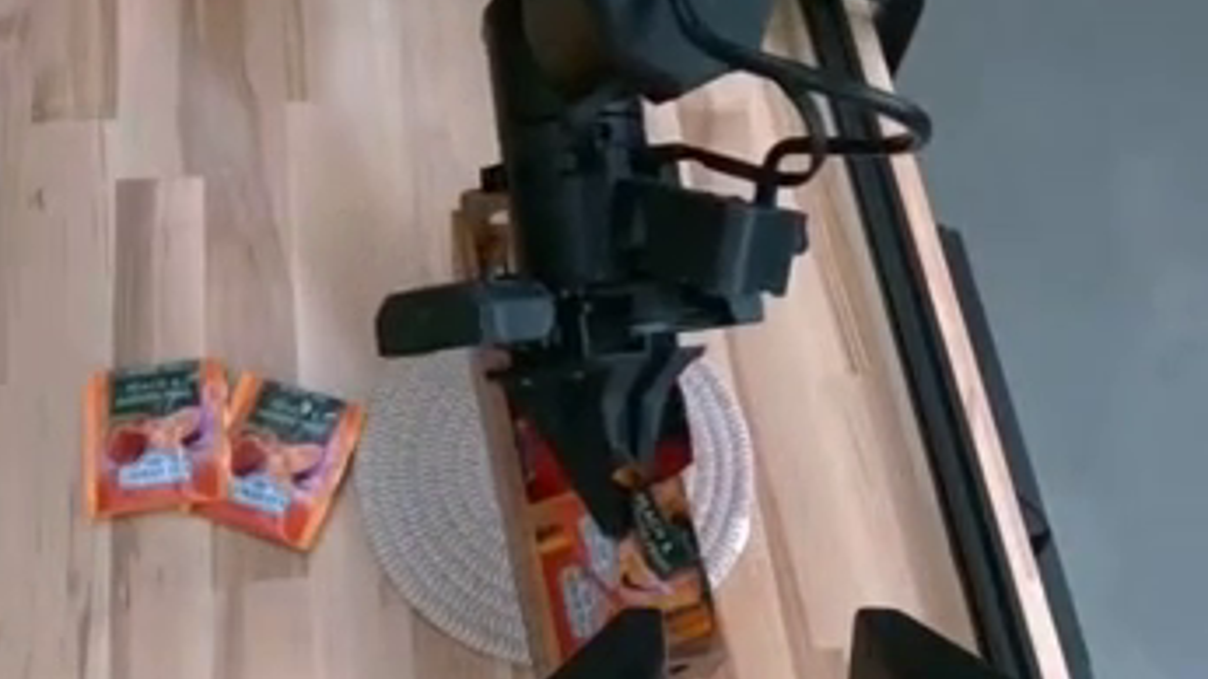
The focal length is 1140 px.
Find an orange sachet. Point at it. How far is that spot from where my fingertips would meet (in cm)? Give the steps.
Where the fingertips would meet: pixel (778, 648), depth ≈ 10.9 cm
Orange sachet: pixel (152, 407), depth ≈ 54.5 cm
Ahead = object depth − fingertip depth = 54.5 − 10.9 = 43.6 cm
Right of the fingertips ≈ -25.9 cm
Down from the fingertips ≈ -4.1 cm
Distance = √(ahead² + right² + down²) = √(43.6² + (-25.9)² + (-4.1)²) = 50.9 cm
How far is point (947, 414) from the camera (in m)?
0.605
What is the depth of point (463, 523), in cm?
54.6
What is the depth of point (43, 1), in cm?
63.3
